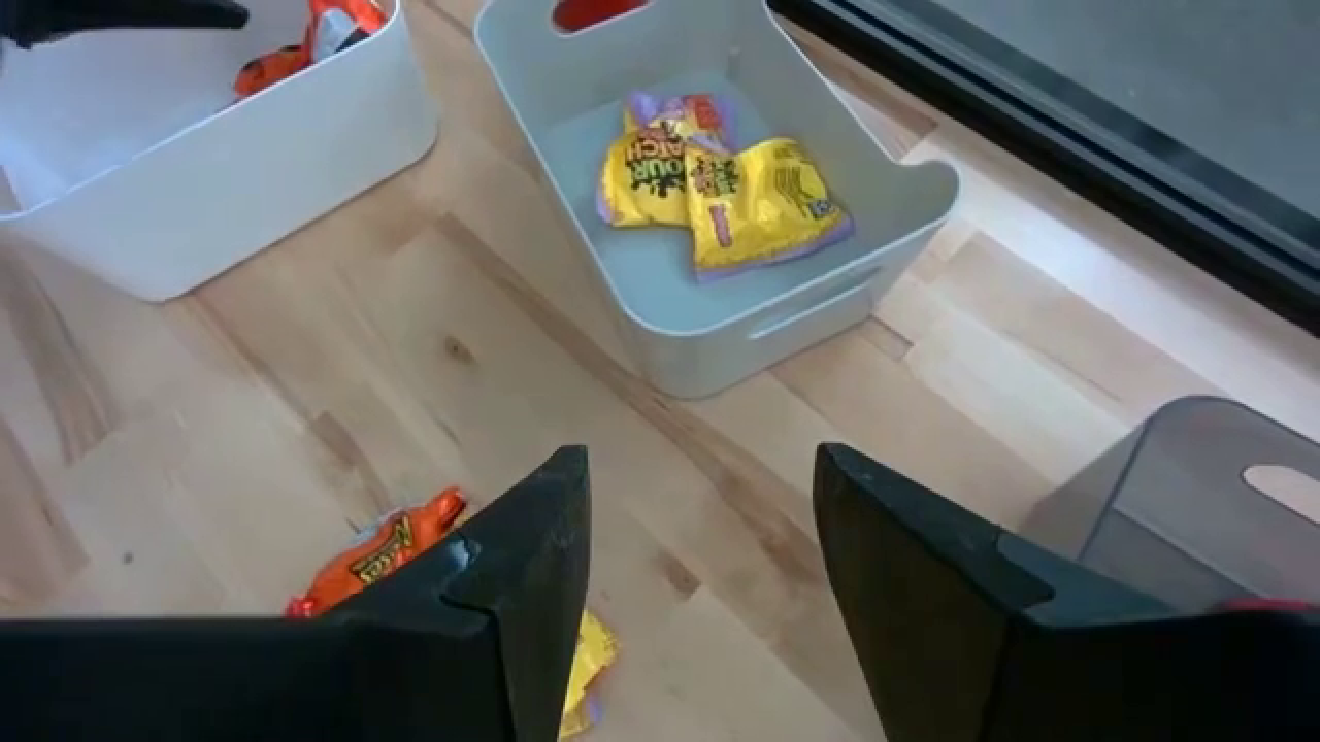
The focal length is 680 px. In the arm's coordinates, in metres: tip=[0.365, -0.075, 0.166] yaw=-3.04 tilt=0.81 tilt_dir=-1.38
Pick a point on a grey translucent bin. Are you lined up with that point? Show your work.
Grey translucent bin: pixel (1176, 506)
Going straight down, the gripper lands at: (725, 606)
Gap right in the picture ≈ 0.175 m
Gap up in the picture ≈ 0.033 m
Picture right, in the arm's axes = (cos(yaw), sin(yaw)) = (cos(-3.04), sin(-3.04)) = (-0.995, -0.101)
Picture up, in the arm's axes = (-sin(yaw), cos(yaw)) = (0.101, -0.995)
Move = gap right · picture right + gap up · picture up = 0.175 · (-0.995, -0.101) + 0.033 · (0.101, -0.995) = (-0.171, -0.051) m
New position = tip + move = (0.365, -0.075) + (-0.171, -0.051) = (0.194, -0.126) m
Distance to move = √((-0.171)² + (-0.051)²) = 0.178 m
Lined up (within 0.02 m)? 0.178 ≥ 0.02, so no
